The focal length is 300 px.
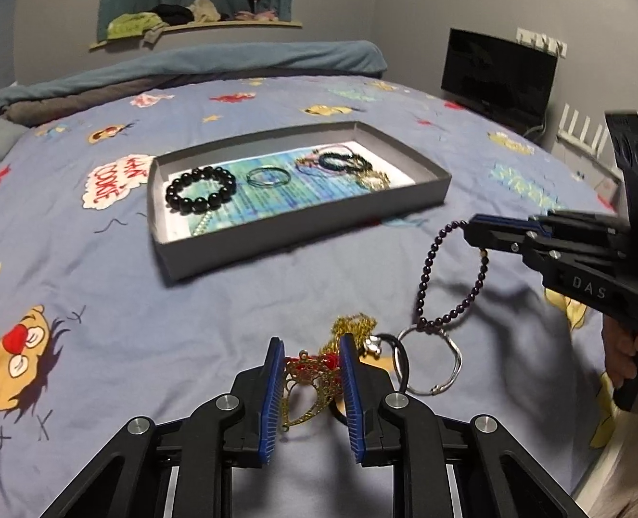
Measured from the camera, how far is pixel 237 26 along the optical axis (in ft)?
5.46

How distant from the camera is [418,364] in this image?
0.544 feet

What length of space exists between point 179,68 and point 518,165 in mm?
1123

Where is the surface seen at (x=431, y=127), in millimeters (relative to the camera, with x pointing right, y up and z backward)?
(246, 289, -570)

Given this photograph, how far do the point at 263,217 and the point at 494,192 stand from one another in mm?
324

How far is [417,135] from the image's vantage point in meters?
0.50

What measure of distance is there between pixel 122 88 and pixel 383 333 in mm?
1155

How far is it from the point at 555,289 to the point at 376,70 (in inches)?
54.51

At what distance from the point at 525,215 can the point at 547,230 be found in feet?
0.67

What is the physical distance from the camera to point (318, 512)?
9.8cm

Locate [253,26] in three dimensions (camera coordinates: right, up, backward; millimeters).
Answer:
(-488, 1799, -1716)

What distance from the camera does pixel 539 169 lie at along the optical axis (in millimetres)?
490

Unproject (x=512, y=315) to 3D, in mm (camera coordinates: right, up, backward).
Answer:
(150, -41, -190)

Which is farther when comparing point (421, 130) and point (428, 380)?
point (421, 130)

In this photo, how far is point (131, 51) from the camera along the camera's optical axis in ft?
4.54

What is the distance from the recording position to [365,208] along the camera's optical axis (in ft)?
0.84

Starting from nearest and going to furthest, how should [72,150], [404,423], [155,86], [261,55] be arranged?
[404,423] → [72,150] → [155,86] → [261,55]

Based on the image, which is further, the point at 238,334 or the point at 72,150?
the point at 72,150

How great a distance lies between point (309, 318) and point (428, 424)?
0.421ft

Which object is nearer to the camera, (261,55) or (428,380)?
(428,380)

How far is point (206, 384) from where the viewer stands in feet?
0.47

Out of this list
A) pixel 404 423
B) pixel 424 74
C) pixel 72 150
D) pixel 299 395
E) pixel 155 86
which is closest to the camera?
pixel 404 423

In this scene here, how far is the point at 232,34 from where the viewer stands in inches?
66.83
